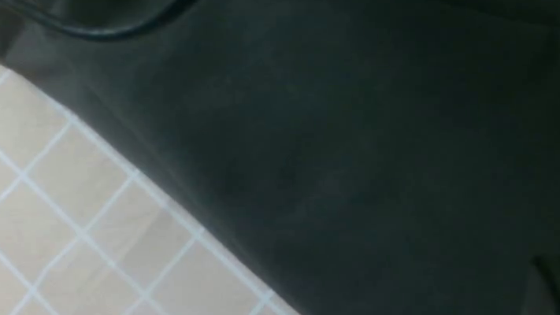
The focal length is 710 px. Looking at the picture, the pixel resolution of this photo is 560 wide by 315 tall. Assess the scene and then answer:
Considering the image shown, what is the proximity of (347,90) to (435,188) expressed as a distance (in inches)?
2.42

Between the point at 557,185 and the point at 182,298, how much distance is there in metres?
0.187

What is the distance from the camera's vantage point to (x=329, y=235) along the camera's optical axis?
32.8cm

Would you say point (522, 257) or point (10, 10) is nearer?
point (522, 257)

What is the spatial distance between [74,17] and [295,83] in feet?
0.400

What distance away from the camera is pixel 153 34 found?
1.185 ft

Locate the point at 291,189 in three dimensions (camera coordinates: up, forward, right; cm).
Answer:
(-1.5, 33.4, 0.5)

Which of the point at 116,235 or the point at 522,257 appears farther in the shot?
the point at 116,235

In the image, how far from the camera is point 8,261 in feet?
1.261

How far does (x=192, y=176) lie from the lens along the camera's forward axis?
34.5 cm

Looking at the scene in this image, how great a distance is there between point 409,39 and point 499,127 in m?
0.059

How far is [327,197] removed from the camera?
1.077 feet

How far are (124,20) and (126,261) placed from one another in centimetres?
12.3

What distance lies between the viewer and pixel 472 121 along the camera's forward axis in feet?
1.061

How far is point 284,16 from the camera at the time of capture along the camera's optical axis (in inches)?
13.49

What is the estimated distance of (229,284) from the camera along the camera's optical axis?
0.358 m

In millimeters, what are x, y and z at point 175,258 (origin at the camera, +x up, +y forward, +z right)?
(-51, 366, -53)

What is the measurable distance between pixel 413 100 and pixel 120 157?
0.157 metres

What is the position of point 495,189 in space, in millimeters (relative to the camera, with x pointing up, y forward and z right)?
(-14, 317, 96)

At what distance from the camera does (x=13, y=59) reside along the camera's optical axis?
14.87 inches
